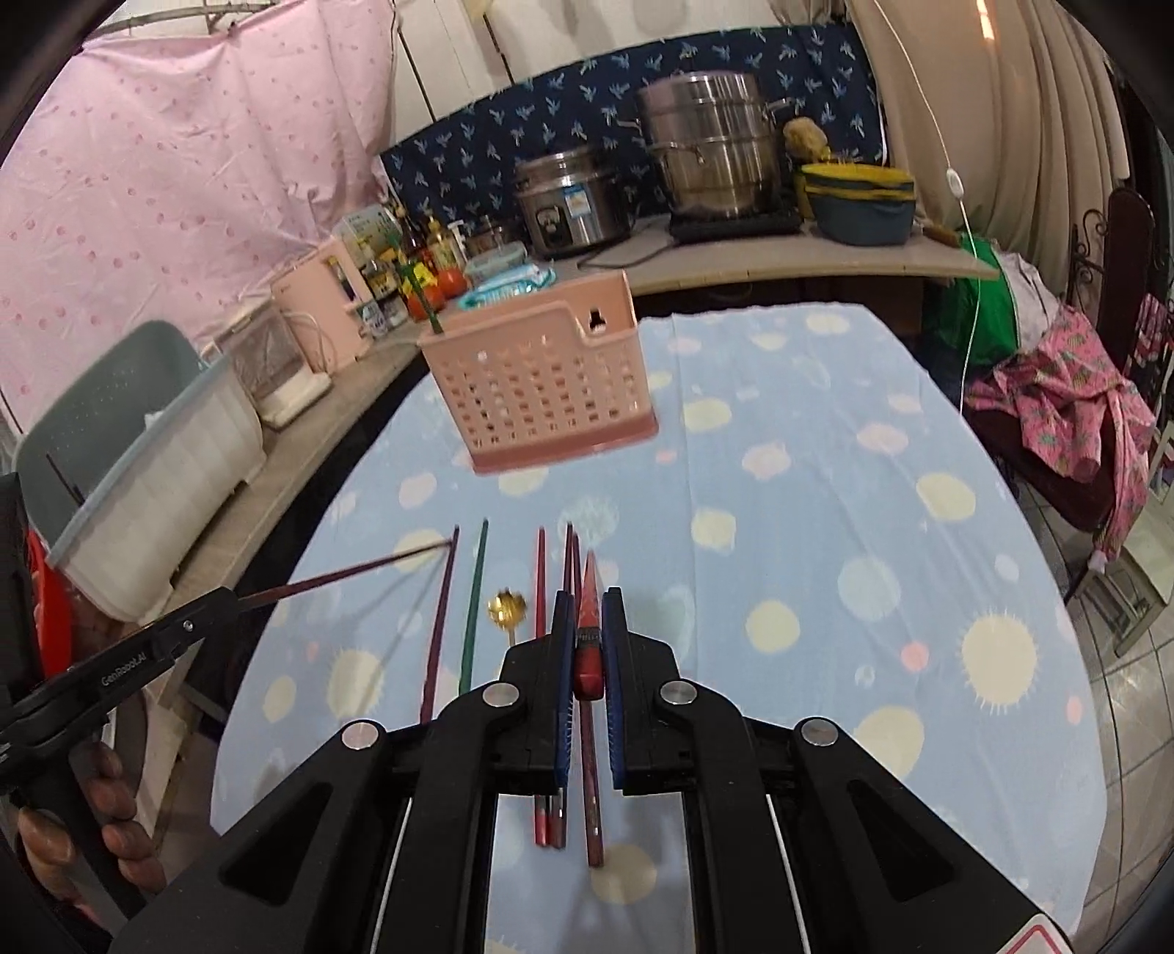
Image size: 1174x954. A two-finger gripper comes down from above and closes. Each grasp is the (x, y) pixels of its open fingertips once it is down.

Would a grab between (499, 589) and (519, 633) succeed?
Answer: Yes

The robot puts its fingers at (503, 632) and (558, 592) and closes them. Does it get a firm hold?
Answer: No

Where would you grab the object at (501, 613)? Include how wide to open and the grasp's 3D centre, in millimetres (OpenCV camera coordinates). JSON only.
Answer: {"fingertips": [[482, 627], [536, 589]], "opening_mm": 48, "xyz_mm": [-58, 83, 316]}

